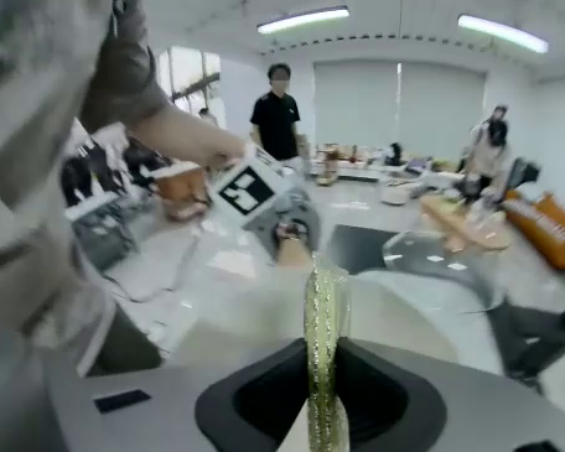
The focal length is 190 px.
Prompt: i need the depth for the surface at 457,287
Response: It's about 0.299 m away.

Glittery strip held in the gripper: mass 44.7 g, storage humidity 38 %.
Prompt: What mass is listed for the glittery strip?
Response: 44.7 g

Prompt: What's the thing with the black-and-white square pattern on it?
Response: It's a fiducial marker tag on a handheld device.

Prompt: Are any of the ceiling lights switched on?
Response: Yes, they're on.

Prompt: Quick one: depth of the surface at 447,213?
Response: About 1.247 m from the camera.

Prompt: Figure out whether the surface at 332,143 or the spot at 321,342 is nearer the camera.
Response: The spot at 321,342 is nearer the lens.

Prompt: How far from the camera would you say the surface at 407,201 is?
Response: Close to 2.765 m.

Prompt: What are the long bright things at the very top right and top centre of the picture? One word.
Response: Lights

